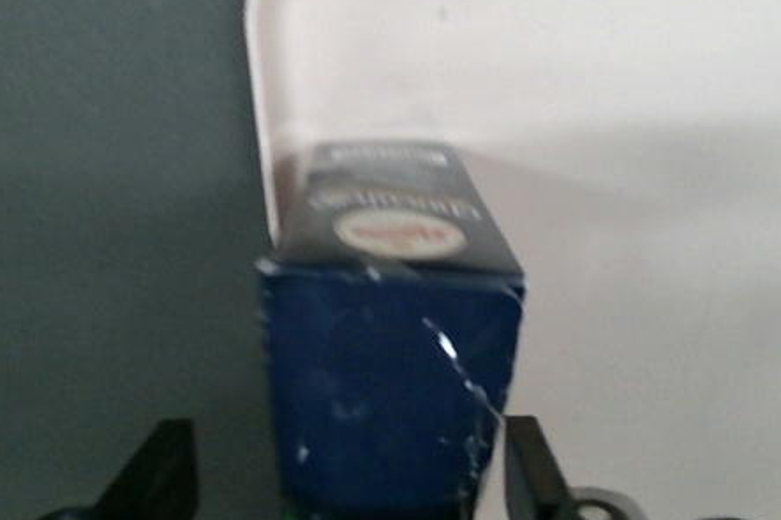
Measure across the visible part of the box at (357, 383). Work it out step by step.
True size ≈ 4.4 cm
Opposite edges: (268, 383), (510, 383)
Size in pixels = 510 − 268 = 242 px
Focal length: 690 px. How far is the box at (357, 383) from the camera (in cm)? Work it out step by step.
Distance from the camera = focal length × true size / size in pixels = 690 × 4.4 / 242 = 12.5 cm
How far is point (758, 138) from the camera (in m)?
0.20
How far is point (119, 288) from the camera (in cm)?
21.6
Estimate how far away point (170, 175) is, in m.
0.21
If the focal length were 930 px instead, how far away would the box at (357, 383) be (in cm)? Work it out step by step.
Distance from the camera = focal length × true size / size in pixels = 930 × 4.4 / 242 = 16.9 cm
